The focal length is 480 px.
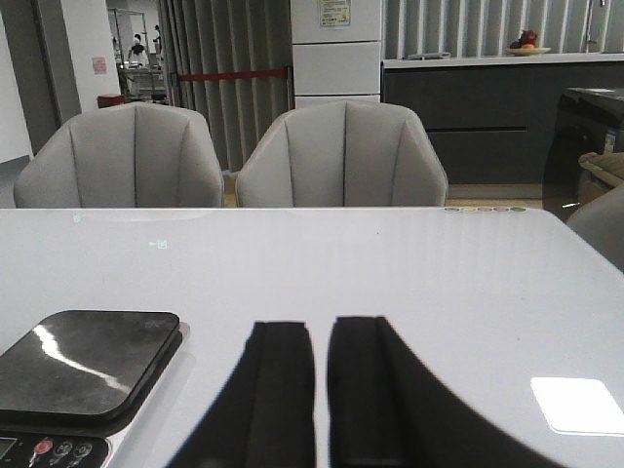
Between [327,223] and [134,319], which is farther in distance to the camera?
[327,223]

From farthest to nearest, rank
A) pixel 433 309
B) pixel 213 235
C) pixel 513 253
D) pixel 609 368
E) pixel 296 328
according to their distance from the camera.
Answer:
pixel 213 235 > pixel 513 253 > pixel 433 309 > pixel 609 368 > pixel 296 328

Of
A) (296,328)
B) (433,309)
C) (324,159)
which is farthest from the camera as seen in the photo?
(324,159)

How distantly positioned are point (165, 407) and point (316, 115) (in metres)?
0.880

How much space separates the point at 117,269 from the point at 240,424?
0.635 m

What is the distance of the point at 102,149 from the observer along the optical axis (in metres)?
1.191

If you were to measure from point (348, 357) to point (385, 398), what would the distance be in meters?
0.016

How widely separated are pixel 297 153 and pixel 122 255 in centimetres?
55.1

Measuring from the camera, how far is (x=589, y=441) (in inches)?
13.77

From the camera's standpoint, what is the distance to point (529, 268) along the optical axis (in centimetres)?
62.1

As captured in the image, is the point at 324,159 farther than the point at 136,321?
Yes

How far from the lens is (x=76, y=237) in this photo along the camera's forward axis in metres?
0.786

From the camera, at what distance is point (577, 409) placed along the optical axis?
14.95 inches

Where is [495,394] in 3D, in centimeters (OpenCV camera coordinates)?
(15.4, 14.2, 40.0)

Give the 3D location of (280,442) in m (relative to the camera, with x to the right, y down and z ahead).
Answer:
(-0.005, 0.036, 0.079)

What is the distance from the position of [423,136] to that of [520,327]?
25.66 inches

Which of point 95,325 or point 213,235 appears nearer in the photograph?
point 95,325

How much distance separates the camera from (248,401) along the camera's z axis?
0.088m

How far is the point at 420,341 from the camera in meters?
0.475

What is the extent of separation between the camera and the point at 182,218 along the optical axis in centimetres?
85.8

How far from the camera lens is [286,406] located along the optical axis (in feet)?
0.290

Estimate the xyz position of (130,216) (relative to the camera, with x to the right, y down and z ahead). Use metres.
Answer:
(-0.327, -0.011, 0.880)

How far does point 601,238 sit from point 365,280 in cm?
38.9
